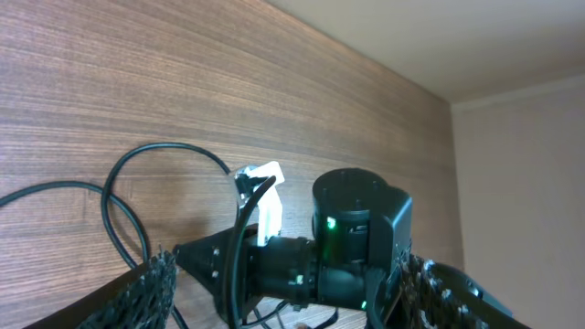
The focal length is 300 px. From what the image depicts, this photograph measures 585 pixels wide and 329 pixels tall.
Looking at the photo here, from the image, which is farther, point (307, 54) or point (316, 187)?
point (307, 54)

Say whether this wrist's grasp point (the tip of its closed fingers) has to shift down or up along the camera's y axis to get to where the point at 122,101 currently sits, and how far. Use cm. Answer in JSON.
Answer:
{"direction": "up", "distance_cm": 10.0}

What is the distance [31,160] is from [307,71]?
1.267 ft

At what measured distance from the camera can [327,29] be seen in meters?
0.541

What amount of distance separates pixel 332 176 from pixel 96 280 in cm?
23.9

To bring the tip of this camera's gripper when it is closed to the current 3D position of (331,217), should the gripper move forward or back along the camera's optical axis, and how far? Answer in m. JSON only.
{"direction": "forward", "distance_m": 0.107}

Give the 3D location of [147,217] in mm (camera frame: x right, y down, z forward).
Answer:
(-153, 54, 310)

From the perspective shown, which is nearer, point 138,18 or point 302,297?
point 302,297

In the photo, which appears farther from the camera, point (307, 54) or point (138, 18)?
point (307, 54)

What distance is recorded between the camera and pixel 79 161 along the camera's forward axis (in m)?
0.275

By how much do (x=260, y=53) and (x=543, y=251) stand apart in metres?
0.864

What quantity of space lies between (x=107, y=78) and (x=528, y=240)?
0.998 meters

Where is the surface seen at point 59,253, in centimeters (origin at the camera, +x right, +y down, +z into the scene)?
(-20.5, 7.8, 25.8)

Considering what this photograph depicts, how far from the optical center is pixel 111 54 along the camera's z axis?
303 millimetres

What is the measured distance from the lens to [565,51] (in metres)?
0.642

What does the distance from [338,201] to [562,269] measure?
2.838 ft

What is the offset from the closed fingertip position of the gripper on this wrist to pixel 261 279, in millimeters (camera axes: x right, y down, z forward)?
(-26, 65, 161)

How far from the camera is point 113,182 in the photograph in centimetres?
29.2

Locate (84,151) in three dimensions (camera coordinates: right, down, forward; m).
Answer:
(-0.198, -0.013, 0.278)

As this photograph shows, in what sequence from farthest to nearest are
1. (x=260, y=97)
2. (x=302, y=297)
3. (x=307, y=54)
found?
1. (x=307, y=54)
2. (x=260, y=97)
3. (x=302, y=297)

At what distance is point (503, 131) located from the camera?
85.3cm

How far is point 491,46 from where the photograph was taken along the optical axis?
609 millimetres

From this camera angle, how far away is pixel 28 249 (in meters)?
0.245

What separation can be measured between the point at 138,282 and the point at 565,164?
0.999 meters

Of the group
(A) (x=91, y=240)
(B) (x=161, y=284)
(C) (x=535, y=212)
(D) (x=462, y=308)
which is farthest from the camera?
(C) (x=535, y=212)

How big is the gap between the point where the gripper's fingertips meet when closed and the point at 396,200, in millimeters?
128

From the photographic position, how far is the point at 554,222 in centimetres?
75.5
